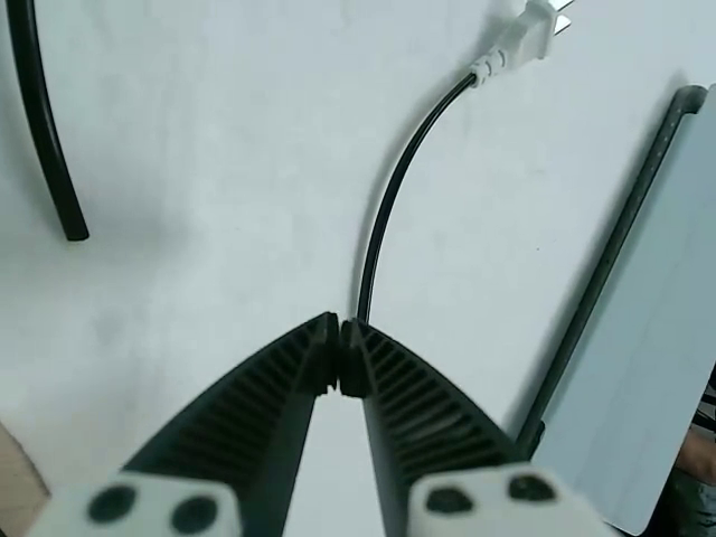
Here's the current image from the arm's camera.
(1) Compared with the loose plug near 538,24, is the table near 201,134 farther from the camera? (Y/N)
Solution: N.
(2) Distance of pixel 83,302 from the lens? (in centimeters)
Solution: Estimated at 14.0cm.
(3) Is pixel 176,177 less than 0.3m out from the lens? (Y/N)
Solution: Y.
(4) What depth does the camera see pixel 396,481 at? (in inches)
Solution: Close to 3.4in.
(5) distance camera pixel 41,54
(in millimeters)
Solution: I'd say 121mm.
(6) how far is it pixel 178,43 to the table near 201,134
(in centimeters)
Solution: It comes to 2.5cm.
